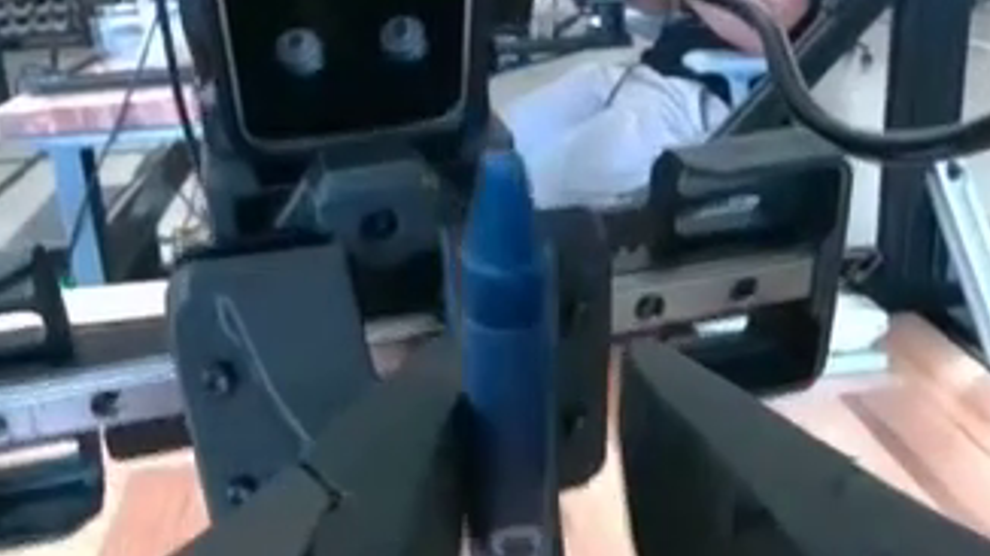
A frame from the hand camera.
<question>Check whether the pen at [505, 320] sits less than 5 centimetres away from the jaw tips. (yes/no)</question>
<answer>Yes</answer>
